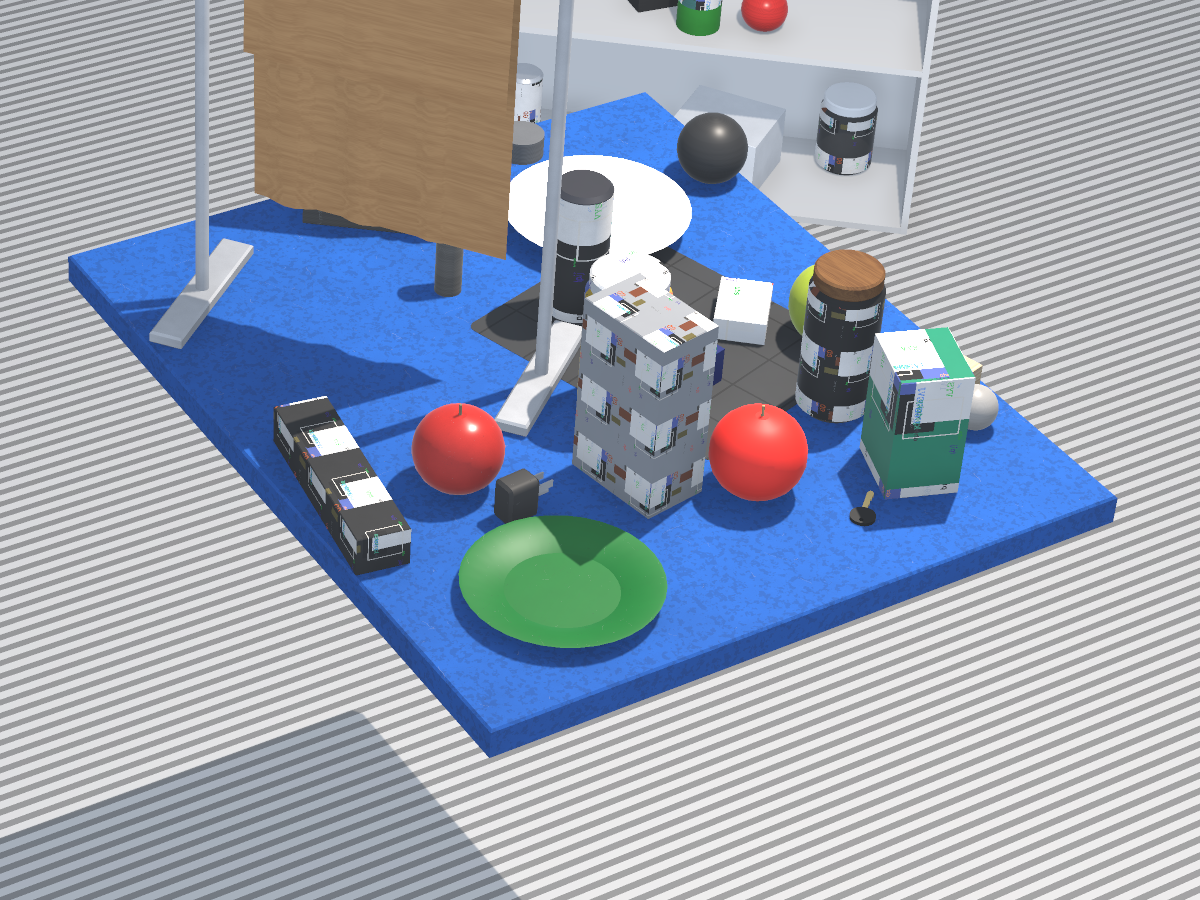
Question: Need to know if point (x=1025, y=341) is further from the camera than the jar located at (x=840, y=335).
Answer: yes

Question: I'd like the distance from the camera to the plug located at (x=519, y=495).
Answer: approximately 293 cm

Question: what is distance of the can located at (x=580, y=238) to the camera
Answer: approximately 312 cm

Question: Please report the distance between the lens and the key located at (x=863, y=512).
Answer: approximately 299 cm

